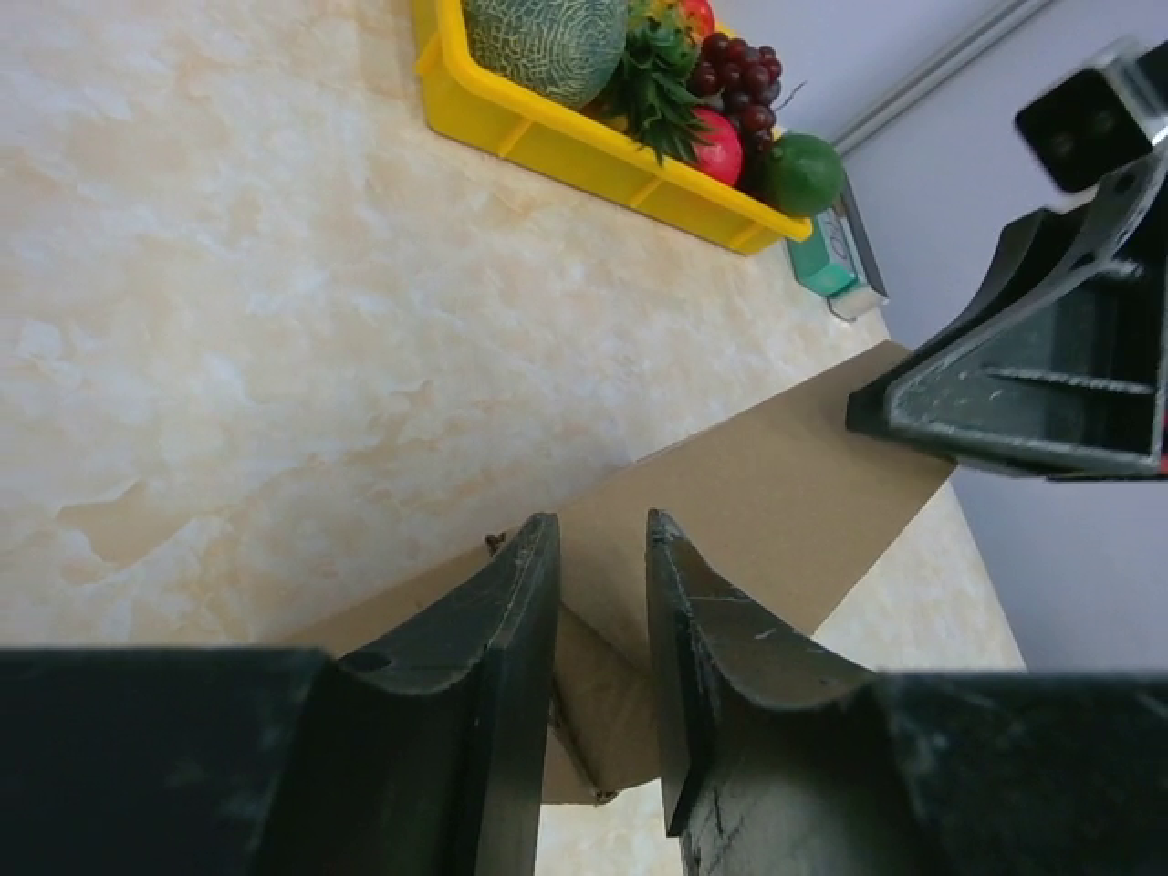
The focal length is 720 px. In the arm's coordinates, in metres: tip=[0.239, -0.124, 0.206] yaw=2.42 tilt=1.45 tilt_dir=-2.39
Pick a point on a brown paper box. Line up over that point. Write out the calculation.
Brown paper box: at (789, 500)
Going straight down, the gripper lands at: (289, 685)
Offset right in the image ≈ 0.073 m
Offset up in the image ≈ 0.031 m
Image right, in the arm's axes = (cos(yaw), sin(yaw)) = (cos(2.42), sin(2.42)) = (-0.751, 0.661)
Image up, in the arm's axes = (-sin(yaw), cos(yaw)) = (-0.661, -0.751)
Move = offset right × image right + offset up × image up = 0.073 × (-0.751, 0.661) + 0.031 × (-0.661, -0.751) = (-0.075, 0.025) m
Goal = tip + move = (0.239, -0.124) + (-0.075, 0.025) = (0.164, -0.099) m
Length of the move = √((-0.075)² + 0.025²) = 0.079 m
Lined up already (within 0.02 m)? 0.079 ≥ 0.02, so no
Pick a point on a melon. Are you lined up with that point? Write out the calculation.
Melon: at (557, 46)
Going straight down, the gripper lands at: (289, 685)
Offset right in the image ≈ 0.048 m
Offset up in the image ≈ 0.372 m
Image right, in the arm's axes = (cos(yaw), sin(yaw)) = (cos(2.42), sin(2.42)) = (-0.751, 0.661)
Image up, in the arm's axes = (-sin(yaw), cos(yaw)) = (-0.661, -0.751)
Move = offset right × image right + offset up × image up = 0.048 × (-0.751, 0.661) + 0.372 × (-0.661, -0.751) = (-0.282, -0.248) m
Goal = tip + move = (0.239, -0.124) + (-0.282, -0.248) = (-0.043, -0.372) m
Length of the move = √((-0.282)² + (-0.248)²) = 0.376 m
Lined up (within 0.02 m)? 0.376 ≥ 0.02, so no
